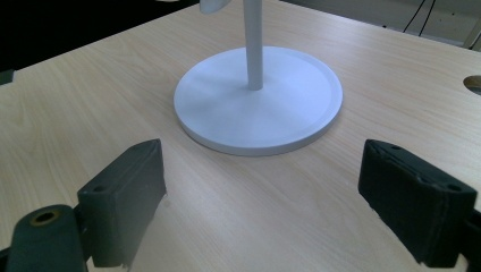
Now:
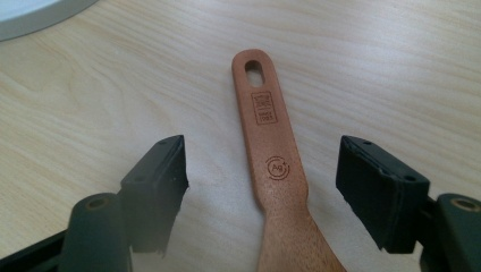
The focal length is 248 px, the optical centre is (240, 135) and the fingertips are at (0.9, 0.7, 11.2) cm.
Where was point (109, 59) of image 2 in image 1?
[343, 188]
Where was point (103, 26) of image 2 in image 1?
[332, 159]
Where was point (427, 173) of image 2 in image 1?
out of view
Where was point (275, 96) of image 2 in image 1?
out of view
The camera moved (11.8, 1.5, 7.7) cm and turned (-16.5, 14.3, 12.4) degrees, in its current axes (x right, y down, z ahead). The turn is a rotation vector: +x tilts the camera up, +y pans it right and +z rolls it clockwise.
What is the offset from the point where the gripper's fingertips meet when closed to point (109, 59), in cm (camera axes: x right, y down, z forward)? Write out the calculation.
In image 1: (343, 188)
Lens distortion: small
Corrected for the turn = (343, 188) rotated by (16.5, -14.3, -12.4) degrees = (276, 100)
Parallax in x = 276 − 109 = 167 px
Pixels from centre = 276 − 240 = 36 px
Depth = (focal length × move right − pixels from centre × move ahead) / parallax = (248 × 11.8 − 36 × 7.7) / 167 = (2926.4 − 277.2) / 167 = 2649.2 / 167 = 15.9 cm
Right of the camera = (x − centre x) × depth / focal length = (109 − 240) × 15.9 / 248 = -8.4 cm
Down from the camera = (y − centre y) × depth / focal length = (59 − 135) × 15.9 / 248 = -4.9 cm
From the fingertips = (right, down, depth) − fingertips = (-8.4, -4.9, 15.9) − (0.9, 0.7, 11.2) = (-9.3, -5.6, 4.7) cm
Between the fingers? no
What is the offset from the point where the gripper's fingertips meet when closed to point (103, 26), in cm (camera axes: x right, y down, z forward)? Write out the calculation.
In image 1: (332, 159)
Lens distortion: small
Corrected for the turn = (332, 159) rotated by (16.5, -14.3, -12.4) degrees = (263, 75)
Parallax in x = 263 − 103 = 160 px
Pixels from centre = 263 − 240 = 23 px
Depth = (focal length × move right − pixels from centre × move ahead) / parallax = (248 × 11.8 − 23 × 7.7) / 160 = (2926.4 − 177.1) / 160 = 2749.3 / 160 = 17.2 cm
Right of the camera ≈ -9.6 cm
Down from the camera ≈ -7.7 cm
From the fingertips = (right, down, depth) − fingertips = (-9.6, -7.7, 17.2) − (0.9, 0.7, 11.2) = (-10.5, -8.4, 6.0) cm
Between the fingers? no
